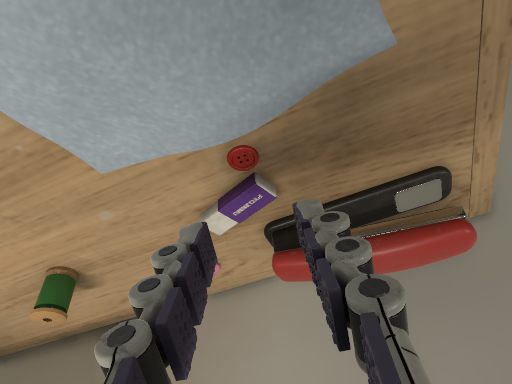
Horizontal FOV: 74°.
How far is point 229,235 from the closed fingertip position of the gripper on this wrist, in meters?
0.143

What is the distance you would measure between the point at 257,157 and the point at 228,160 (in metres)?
0.019

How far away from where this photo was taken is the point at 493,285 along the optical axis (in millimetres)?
264

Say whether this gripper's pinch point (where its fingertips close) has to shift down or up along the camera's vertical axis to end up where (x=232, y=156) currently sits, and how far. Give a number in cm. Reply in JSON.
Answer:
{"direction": "up", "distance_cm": 4.9}

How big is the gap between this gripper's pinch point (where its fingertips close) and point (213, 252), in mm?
26

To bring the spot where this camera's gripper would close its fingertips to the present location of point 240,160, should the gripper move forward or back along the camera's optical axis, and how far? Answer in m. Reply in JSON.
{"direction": "forward", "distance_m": 0.078}

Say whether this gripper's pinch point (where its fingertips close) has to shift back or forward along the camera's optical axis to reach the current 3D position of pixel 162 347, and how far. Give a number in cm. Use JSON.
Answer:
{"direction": "back", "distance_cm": 4.1}

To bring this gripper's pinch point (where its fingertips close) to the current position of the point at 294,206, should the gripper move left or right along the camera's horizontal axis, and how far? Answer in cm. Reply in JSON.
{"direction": "right", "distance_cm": 1.9}

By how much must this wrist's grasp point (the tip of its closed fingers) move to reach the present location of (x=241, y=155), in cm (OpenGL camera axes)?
(-0.9, 5.0, -7.5)

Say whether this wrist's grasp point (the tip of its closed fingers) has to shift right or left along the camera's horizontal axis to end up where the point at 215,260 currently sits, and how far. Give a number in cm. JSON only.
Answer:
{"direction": "left", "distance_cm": 1.9}

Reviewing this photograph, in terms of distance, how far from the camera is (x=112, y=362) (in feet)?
0.278

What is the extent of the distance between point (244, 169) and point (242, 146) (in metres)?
0.019

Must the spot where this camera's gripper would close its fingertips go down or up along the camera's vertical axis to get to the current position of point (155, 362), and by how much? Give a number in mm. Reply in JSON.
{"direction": "down", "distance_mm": 21}

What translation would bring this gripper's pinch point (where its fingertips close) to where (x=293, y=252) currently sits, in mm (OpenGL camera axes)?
(29, -19, -105)

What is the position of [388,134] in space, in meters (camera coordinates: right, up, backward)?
(0.087, 0.038, -0.224)

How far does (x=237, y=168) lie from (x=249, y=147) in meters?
0.019

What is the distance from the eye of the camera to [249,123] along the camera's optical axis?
207 millimetres

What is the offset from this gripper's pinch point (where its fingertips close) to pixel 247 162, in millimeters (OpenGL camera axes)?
(-5, 46, -80)

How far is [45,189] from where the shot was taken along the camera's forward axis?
9.15 inches

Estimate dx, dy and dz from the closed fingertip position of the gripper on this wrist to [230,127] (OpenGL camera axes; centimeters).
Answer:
(-1.5, 6.5, -6.1)
